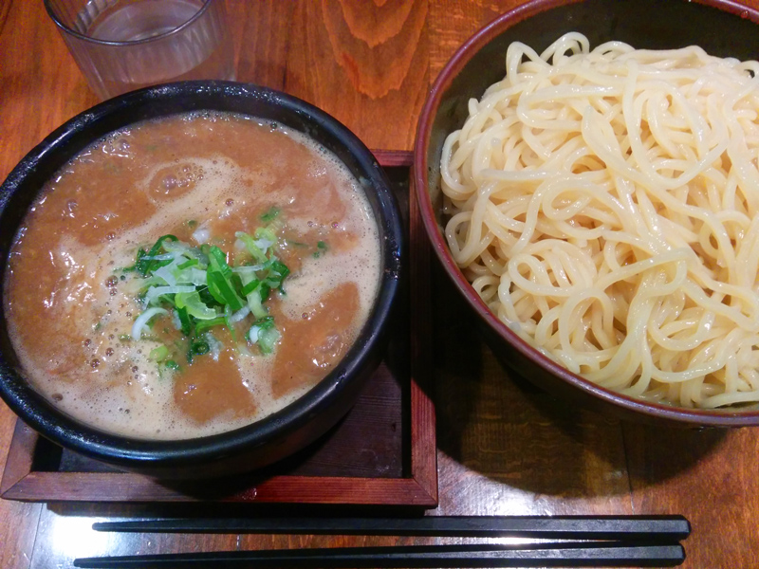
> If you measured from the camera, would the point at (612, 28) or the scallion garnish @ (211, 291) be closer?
The scallion garnish @ (211, 291) is closer.
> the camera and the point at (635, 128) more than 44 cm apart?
No.
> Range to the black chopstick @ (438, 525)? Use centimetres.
Estimated at 29 cm.
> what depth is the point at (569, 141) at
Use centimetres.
The camera is 30 cm from the point at (569, 141).
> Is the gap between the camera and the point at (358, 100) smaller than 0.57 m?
Yes.
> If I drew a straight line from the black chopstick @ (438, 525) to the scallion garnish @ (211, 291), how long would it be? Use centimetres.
roughly 12 cm
